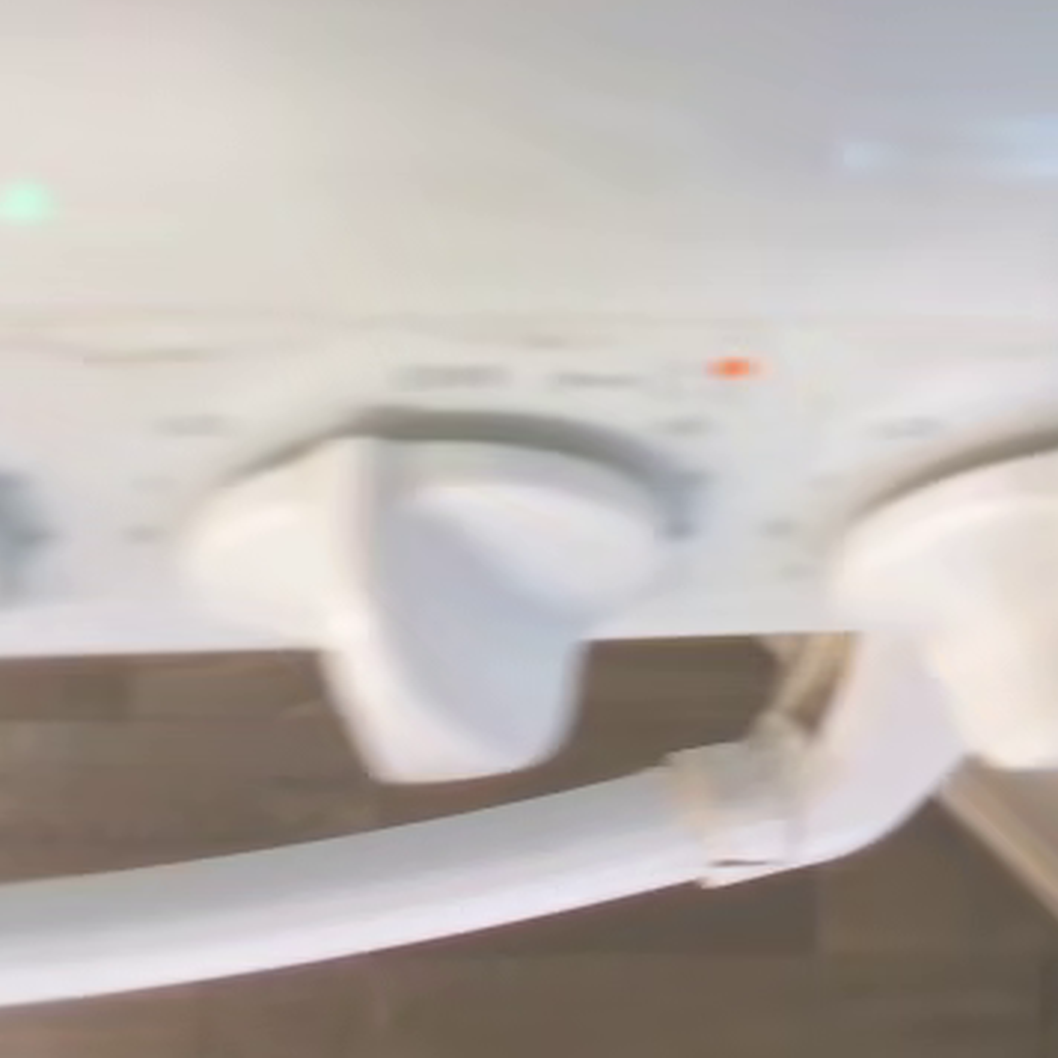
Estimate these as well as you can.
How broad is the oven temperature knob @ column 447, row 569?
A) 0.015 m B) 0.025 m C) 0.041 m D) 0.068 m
C) 0.041 m

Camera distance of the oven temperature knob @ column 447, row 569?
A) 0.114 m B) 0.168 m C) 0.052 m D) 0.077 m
B) 0.168 m

